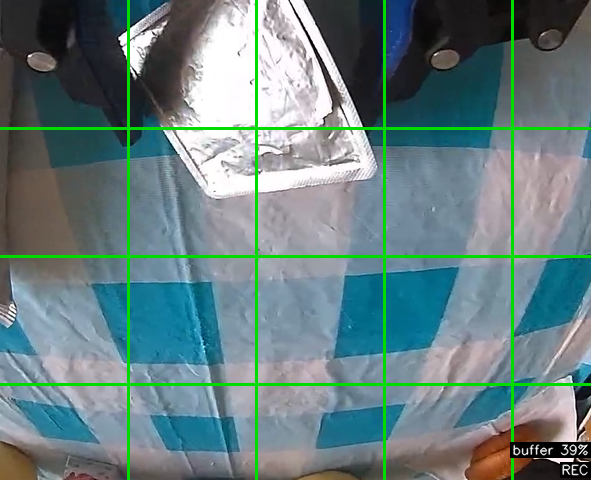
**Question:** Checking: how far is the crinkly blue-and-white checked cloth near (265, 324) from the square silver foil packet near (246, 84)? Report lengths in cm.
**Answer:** around 11.2 centimetres

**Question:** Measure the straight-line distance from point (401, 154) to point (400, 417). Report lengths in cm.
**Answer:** around 18.9 centimetres

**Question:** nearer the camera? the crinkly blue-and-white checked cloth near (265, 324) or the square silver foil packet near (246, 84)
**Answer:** the square silver foil packet

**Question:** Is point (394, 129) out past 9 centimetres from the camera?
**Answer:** yes

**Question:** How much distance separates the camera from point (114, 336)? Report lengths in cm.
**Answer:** around 17.3 centimetres

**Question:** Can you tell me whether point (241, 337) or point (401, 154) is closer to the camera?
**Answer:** point (401, 154)

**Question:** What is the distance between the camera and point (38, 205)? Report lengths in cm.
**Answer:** around 12.9 centimetres

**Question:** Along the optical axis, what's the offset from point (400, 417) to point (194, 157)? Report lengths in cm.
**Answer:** around -12.7 centimetres

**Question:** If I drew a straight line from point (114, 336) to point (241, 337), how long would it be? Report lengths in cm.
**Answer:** around 6.4 centimetres

